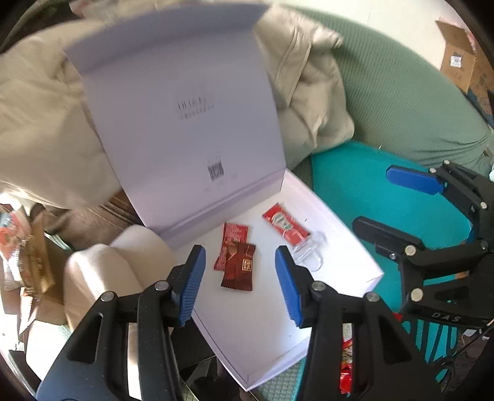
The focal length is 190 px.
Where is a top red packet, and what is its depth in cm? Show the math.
Pixel: (285, 224)
Edges: (278, 232), (293, 217)
Apparent size = sqrt((293 - 278)^2 + (232 - 217)^2) = 21 px
Actual size ≈ 3.4 cm
Depth = focal length * actual size / apparent size = 190 * 3.4 / 21 = 30.8 cm
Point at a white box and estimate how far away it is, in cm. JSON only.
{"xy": [158, 67], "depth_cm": 14.5}
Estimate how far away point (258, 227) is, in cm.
28.9
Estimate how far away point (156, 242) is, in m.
0.201
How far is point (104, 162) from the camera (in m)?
0.146
